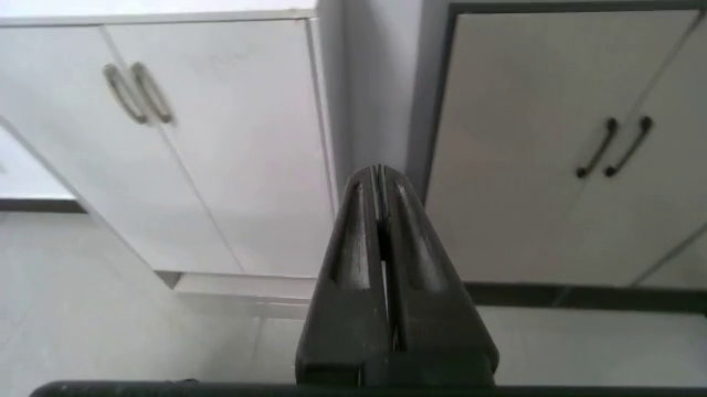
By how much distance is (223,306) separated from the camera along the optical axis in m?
1.06

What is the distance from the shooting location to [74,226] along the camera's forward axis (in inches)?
49.71

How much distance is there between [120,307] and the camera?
108.1 centimetres

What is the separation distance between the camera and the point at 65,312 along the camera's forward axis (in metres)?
1.08

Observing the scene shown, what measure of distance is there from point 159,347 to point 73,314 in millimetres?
312

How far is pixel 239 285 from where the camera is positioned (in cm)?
108.3

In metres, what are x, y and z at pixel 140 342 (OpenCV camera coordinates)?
(-0.601, 0.415, 1.024)

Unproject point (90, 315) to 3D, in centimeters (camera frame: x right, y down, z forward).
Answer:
(-78.2, 35.5, 107.3)

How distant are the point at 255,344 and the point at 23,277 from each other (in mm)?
832

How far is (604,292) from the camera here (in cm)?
103.5

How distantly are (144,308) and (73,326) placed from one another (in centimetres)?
20.7

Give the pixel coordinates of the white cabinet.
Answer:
(188, 143)

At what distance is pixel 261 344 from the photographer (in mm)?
1004

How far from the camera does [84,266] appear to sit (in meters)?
1.17

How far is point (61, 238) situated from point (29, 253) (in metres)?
0.11
